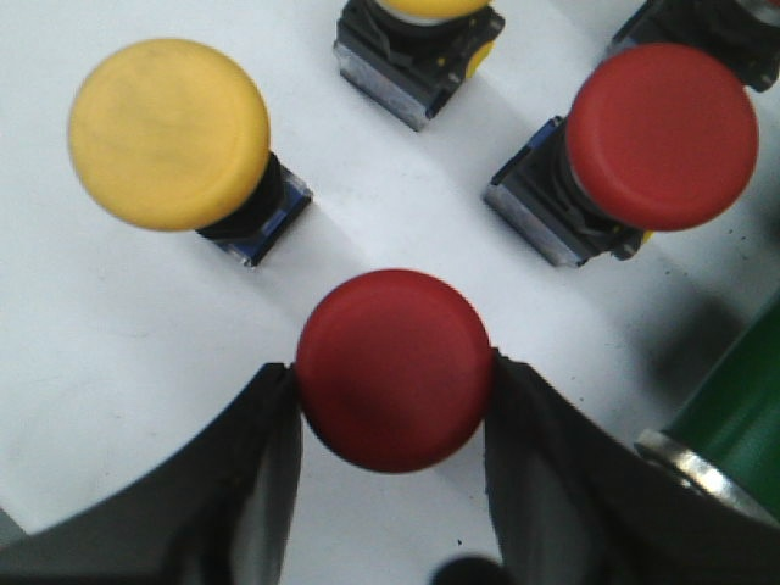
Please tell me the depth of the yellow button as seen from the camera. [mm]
About 115 mm
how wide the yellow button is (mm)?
About 38 mm
